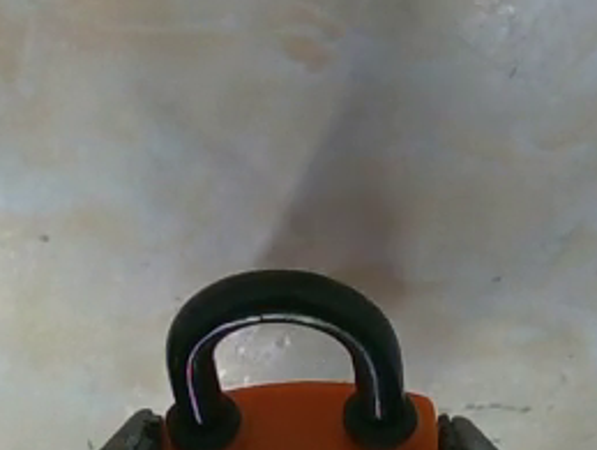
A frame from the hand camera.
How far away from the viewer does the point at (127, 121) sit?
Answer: Its depth is about 5.5 inches.
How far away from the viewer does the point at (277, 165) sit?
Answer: Its depth is about 5.7 inches.
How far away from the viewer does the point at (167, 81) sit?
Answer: Its depth is about 5.3 inches.
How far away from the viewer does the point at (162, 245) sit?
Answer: Its depth is about 6.1 inches.
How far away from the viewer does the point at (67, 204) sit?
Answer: Its depth is about 5.9 inches.
